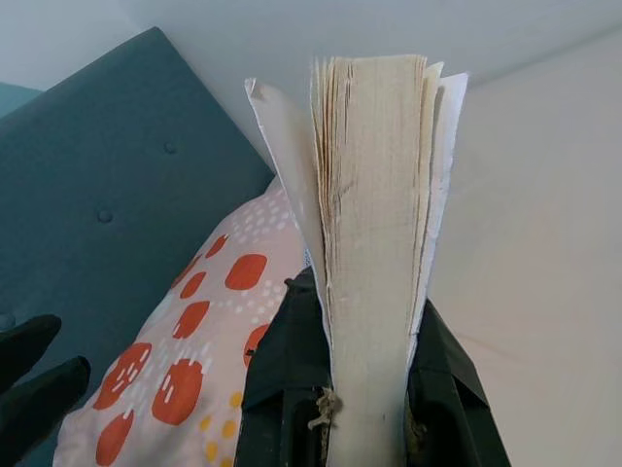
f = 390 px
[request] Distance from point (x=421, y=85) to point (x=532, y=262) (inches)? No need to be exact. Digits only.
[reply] 17
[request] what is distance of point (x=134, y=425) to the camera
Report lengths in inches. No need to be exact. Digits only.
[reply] 17
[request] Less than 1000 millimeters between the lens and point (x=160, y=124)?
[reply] Yes.
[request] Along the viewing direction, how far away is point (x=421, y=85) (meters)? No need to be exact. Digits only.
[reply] 0.08
